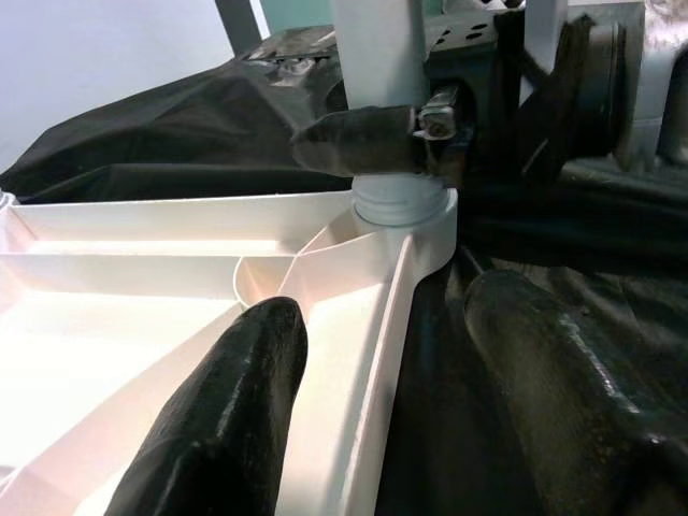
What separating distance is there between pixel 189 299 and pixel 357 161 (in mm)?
139

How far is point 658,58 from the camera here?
0.411 ft

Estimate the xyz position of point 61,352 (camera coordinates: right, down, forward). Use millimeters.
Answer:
(-164, 54, 247)

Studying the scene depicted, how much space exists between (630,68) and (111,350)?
0.265 meters

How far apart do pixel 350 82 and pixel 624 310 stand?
0.162 meters

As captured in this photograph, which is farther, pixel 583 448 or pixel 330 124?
pixel 330 124

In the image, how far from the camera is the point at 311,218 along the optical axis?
24.7 centimetres

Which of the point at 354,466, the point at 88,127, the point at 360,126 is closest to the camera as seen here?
the point at 354,466

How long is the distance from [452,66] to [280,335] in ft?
0.378

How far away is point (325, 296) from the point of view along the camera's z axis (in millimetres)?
220

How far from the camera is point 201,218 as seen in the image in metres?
0.269

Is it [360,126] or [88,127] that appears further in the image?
[88,127]

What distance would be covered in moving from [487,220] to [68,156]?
1.255 ft

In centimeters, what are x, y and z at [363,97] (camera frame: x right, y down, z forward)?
(0.6, -6.5, 17.6)

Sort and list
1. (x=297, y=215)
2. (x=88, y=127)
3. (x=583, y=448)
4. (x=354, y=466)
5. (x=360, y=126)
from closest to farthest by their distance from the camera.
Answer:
(x=583, y=448) < (x=354, y=466) < (x=360, y=126) < (x=297, y=215) < (x=88, y=127)

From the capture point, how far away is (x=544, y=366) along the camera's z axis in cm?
7.1

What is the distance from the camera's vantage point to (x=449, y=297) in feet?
0.730

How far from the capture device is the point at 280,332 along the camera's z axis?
83mm

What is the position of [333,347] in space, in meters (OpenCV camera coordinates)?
(-0.007, 0.041, 0.198)

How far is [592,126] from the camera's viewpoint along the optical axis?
14.5 centimetres

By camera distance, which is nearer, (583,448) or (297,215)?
(583,448)

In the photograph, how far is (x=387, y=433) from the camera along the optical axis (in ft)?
0.563
